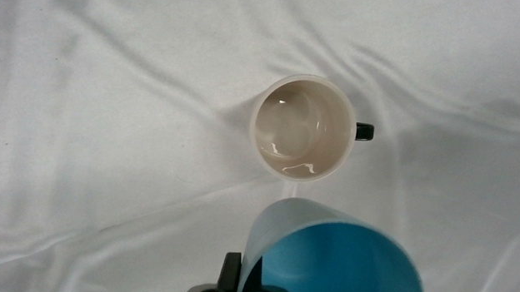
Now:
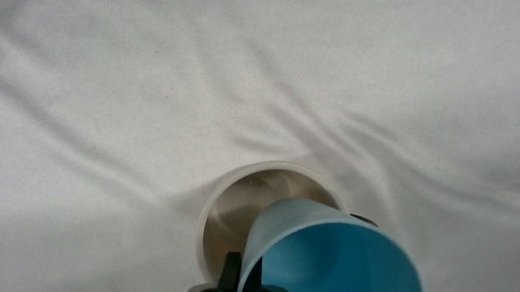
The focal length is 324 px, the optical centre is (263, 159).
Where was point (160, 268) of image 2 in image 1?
[213, 163]
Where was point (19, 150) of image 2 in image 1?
[108, 75]
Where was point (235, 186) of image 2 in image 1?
[268, 103]
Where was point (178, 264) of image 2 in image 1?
[226, 160]
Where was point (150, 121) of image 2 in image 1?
[203, 51]
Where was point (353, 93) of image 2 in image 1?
[360, 29]
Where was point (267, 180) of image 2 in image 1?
[291, 98]
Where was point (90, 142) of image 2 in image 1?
[159, 68]
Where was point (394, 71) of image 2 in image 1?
[393, 11]
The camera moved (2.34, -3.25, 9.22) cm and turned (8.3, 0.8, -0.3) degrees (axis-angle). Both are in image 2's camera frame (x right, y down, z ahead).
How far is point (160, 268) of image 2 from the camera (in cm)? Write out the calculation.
Match in image 1: (213, 163)
Lens distortion: small
Without the rotation = (213, 163) rotated by (-8.3, -0.8, 0.3) degrees = (208, 210)
Shift in y = 210 - 268 = -58 px
Pixels from centre = 210 - 159 = 51 px
Depth = (focal length × move down - pixels from centre × move ahead) / shift = (324 × (-3.25) - 51 × 9.22) / (-58) = (-1053 - 470.22) / (-58) = -1523.22 / (-58) = 26.3 cm
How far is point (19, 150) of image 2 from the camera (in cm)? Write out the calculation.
Match in image 1: (108, 75)
Lens distortion: small
Without the rotation = (108, 75) rotated by (-8.3, -0.8, 0.3) degrees = (107, 122)
Shift in x = 107 - 19 = 88 px
Pixels from centre = 107 - 263 = -156 px
Depth = (focal length × move right - pixels from centre × move ahead) / shift = (324 × 2.34 - (-156) × 9.22) / 88 = (758.16 - (-1438.32)) / 88 = 2196.48 / 88 = 25.0 cm
